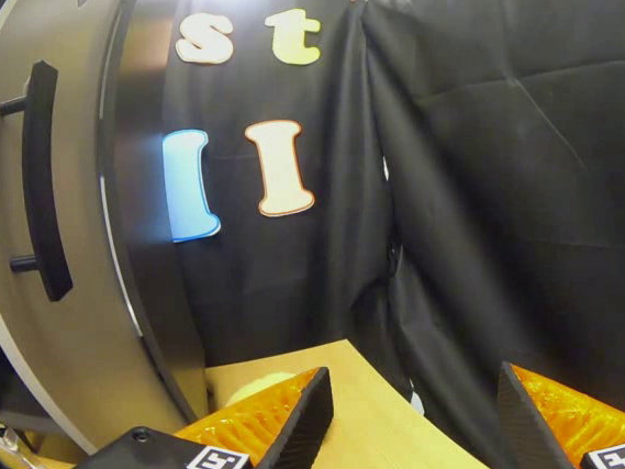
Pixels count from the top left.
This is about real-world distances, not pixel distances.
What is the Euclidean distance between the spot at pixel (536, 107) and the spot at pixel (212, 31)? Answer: 91.8 cm
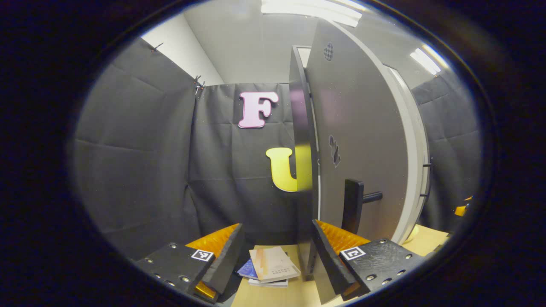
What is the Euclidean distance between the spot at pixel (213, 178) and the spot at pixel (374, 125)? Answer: 93.6 cm
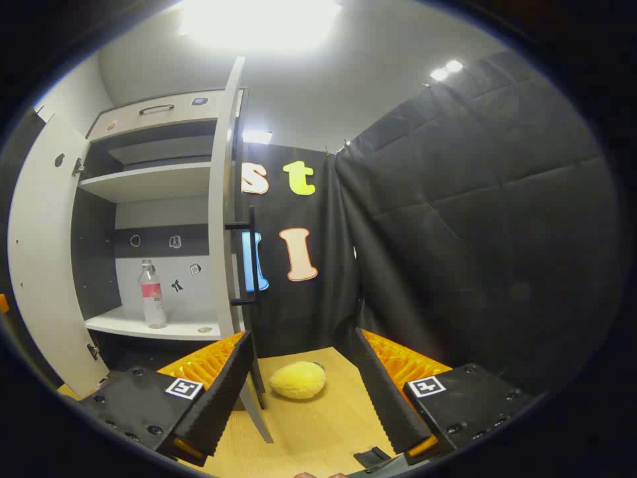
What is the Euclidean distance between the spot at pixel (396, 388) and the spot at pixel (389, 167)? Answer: 106.2 cm
